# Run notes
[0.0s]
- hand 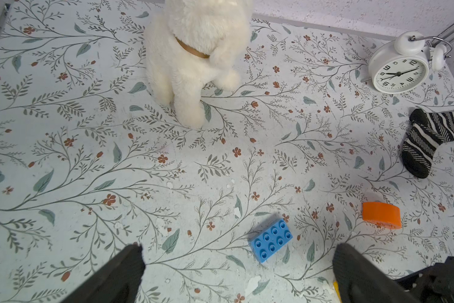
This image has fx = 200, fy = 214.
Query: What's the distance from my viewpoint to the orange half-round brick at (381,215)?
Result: About 36.0 cm.
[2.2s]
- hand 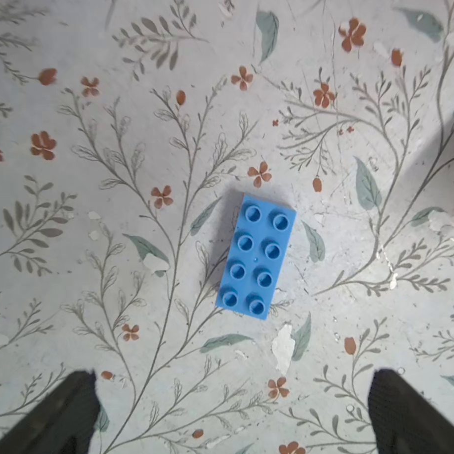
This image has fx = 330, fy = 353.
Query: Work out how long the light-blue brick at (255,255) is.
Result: About 6.4 cm.
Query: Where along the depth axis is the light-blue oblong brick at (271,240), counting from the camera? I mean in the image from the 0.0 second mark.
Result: About 31.4 cm.
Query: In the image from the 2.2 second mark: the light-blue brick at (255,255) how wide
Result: About 3.2 cm.
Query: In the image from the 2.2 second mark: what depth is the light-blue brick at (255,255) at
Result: About 19.3 cm.
